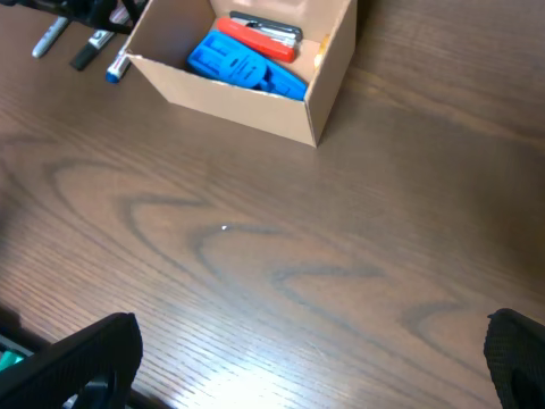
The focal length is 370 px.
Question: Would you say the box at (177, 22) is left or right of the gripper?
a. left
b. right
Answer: a

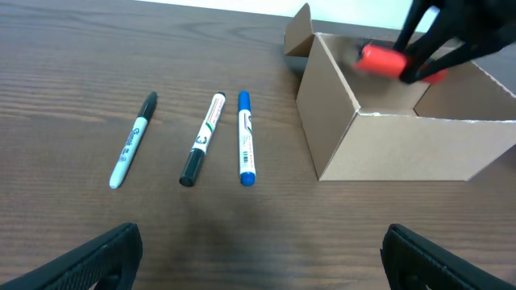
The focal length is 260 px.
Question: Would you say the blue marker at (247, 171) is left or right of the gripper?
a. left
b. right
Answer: a

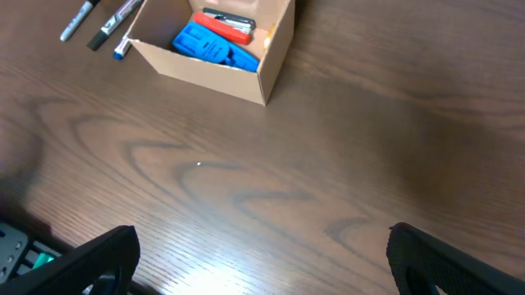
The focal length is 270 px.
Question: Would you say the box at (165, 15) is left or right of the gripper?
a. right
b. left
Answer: b

